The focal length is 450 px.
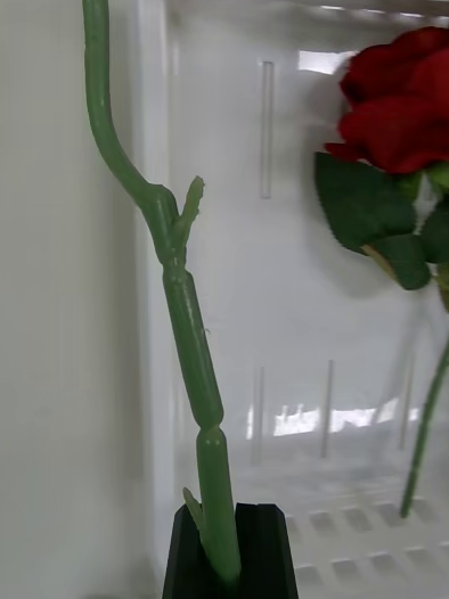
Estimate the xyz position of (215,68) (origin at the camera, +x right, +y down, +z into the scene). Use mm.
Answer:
(-5, -128, 245)

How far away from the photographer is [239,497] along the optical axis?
315mm

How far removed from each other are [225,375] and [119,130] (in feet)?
0.526

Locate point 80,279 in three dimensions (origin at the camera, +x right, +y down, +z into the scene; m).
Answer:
(-0.084, -0.012, 0.260)

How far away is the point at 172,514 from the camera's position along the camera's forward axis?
26.5 centimetres

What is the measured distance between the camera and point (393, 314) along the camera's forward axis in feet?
0.997

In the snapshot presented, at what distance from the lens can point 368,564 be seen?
0.960 ft

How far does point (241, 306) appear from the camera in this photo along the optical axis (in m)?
0.281

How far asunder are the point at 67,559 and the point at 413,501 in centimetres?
25.1

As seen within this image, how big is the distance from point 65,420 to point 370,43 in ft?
0.948

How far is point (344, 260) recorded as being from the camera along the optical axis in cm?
28.7

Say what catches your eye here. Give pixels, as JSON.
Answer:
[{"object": "green rose stem", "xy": [188, 341]}]

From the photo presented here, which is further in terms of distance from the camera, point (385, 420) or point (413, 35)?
point (385, 420)

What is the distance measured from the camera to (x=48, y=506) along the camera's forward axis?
11.44 inches

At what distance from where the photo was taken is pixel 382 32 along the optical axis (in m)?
0.249

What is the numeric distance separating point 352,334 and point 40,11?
0.259m

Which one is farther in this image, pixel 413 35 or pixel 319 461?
pixel 319 461
